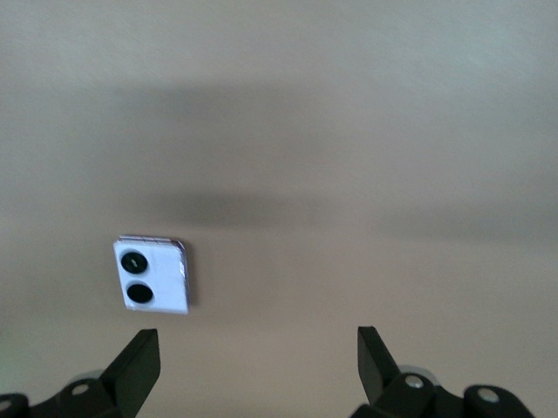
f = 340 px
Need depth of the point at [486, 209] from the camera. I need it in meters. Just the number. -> 0.309
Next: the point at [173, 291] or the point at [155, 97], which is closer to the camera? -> point at [155, 97]
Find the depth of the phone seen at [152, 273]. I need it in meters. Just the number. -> 0.353
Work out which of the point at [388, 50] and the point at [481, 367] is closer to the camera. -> point at [388, 50]
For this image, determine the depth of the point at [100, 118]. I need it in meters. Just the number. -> 0.317
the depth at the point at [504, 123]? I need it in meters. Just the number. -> 0.280
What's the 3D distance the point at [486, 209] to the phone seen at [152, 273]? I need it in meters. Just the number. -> 0.335
